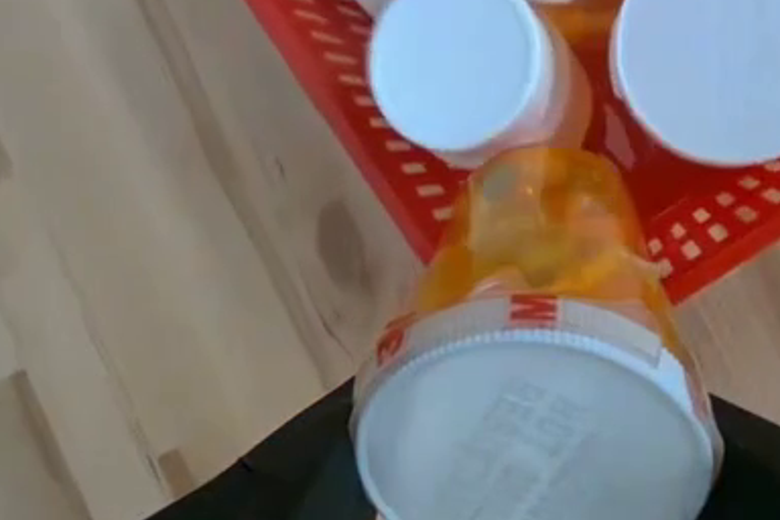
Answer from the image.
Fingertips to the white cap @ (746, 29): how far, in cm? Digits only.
7.8
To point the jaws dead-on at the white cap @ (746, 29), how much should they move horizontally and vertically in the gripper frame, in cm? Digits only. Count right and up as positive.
(4.1, 5.8)
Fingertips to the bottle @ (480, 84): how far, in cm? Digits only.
6.3
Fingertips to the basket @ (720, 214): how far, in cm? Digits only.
6.3
